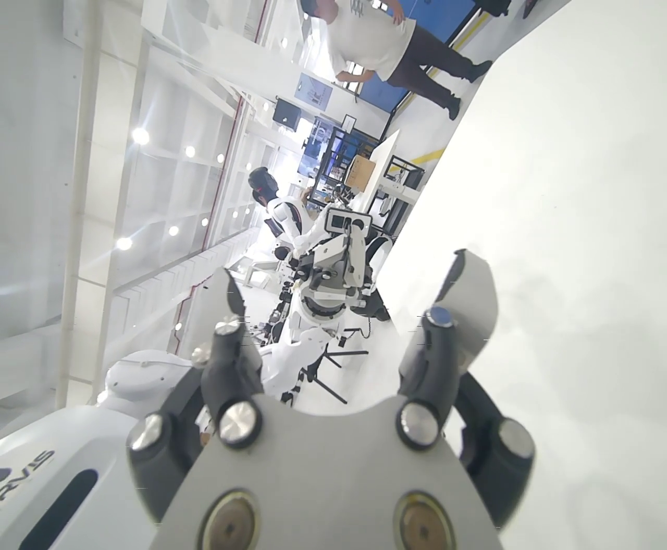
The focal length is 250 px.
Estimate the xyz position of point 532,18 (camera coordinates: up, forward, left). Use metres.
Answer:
(1.620, 1.547, -1.273)

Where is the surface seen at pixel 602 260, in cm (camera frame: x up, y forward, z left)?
(0.2, 19.3, -21.5)

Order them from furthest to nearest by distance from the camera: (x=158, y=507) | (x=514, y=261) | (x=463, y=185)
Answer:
(x=463, y=185)
(x=514, y=261)
(x=158, y=507)

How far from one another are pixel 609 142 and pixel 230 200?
576.7 cm

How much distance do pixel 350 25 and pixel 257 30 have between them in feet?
11.99

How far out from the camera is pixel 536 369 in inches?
8.22

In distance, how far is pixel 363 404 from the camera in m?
2.04

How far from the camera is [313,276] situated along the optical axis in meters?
0.26

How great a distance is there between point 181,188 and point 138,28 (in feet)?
7.28

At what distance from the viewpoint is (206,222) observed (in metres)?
4.94

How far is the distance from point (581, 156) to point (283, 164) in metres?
5.50

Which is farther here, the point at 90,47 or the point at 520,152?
the point at 90,47

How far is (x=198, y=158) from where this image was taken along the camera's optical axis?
13.347ft

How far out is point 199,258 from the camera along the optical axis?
4.73 m

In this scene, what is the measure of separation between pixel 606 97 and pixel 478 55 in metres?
2.75

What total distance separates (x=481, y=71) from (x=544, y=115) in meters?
2.25

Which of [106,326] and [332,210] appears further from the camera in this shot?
[106,326]

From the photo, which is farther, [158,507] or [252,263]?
[252,263]

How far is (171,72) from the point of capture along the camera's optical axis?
9.841ft

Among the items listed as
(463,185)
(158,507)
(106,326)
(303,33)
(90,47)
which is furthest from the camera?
(303,33)

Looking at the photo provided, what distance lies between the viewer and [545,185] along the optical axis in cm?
27.0

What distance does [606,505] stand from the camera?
0.461ft

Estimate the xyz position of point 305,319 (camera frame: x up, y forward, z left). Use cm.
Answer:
(-8.5, 36.1, 5.0)
